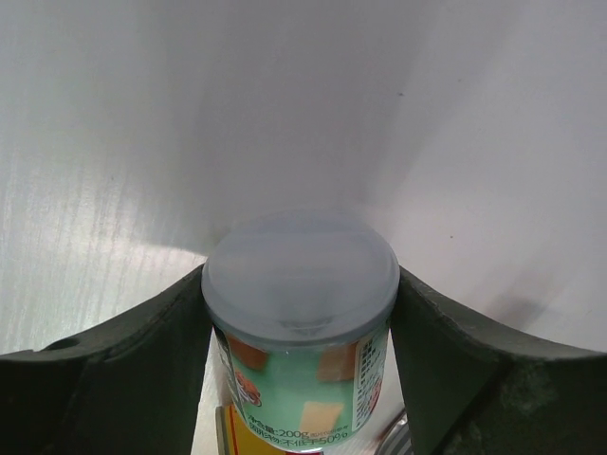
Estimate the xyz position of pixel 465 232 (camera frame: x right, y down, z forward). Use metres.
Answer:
(0.083, 0.002, 0.192)

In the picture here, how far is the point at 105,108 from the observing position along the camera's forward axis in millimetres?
119

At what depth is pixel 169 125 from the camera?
12.7cm

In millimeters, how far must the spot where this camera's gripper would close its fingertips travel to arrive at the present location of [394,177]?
60

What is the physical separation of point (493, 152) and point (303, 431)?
145 millimetres

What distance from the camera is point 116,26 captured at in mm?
109

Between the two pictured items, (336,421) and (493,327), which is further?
(336,421)

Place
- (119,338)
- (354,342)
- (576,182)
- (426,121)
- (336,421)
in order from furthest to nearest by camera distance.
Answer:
(576,182), (426,121), (336,421), (354,342), (119,338)

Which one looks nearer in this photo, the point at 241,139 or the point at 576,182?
the point at 241,139

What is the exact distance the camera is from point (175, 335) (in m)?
0.096

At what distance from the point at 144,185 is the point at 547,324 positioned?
27.6 cm

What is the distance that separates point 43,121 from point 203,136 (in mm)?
49

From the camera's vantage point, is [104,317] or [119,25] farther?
[104,317]

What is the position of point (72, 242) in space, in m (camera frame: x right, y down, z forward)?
(-0.088, 0.005, 0.137)

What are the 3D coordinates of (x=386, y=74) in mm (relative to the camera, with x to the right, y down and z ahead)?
(30, -58, 139)

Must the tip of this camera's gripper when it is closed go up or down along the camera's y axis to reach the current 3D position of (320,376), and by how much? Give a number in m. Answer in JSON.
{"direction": "down", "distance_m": 0.027}

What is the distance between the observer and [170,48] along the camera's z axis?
0.116 metres

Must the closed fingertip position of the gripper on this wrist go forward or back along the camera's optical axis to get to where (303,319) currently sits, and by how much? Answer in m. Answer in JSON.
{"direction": "back", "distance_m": 0.043}

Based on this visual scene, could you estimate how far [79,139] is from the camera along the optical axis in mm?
121

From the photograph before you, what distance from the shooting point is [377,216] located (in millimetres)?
171

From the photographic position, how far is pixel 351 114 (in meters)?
0.143

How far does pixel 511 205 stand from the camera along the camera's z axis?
19.2 cm

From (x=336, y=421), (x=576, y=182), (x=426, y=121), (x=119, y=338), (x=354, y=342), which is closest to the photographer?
(x=119, y=338)

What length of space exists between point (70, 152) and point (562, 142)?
214 millimetres

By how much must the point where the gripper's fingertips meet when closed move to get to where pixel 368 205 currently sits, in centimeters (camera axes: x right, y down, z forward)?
(3.0, -2.9, 1.7)

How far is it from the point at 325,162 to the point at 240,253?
5.2cm
